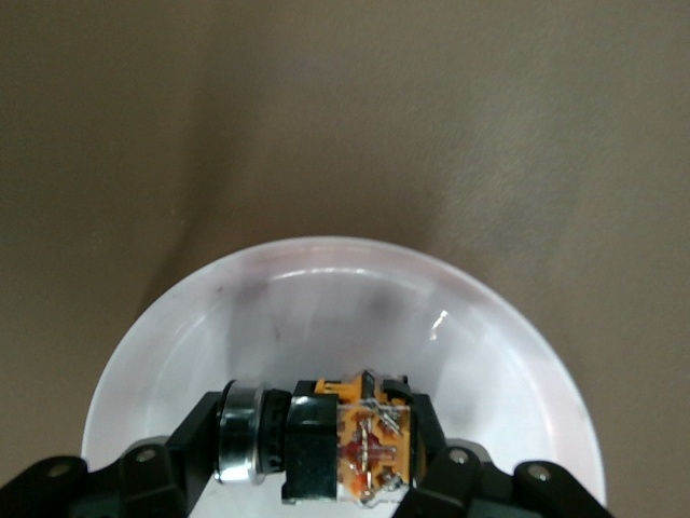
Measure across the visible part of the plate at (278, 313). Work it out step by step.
Physical size ≈ 15.7 cm
Edge pixels: (118, 346), (569, 376)
Size in the image = √((569 − 118)² + (376 − 346)²) = 452 px
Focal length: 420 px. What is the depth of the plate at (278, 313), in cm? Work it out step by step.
Distance from the camera = focal length × physical size ÷ size in the image = 420 × 15.7 ÷ 452 = 14.6 cm
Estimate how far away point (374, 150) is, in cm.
15.5
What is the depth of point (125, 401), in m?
0.16
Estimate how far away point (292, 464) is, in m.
0.13
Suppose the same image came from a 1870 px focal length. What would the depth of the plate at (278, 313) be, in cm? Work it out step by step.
Distance from the camera = focal length × physical size ÷ size in the image = 1870 × 15.7 ÷ 452 = 65.0 cm
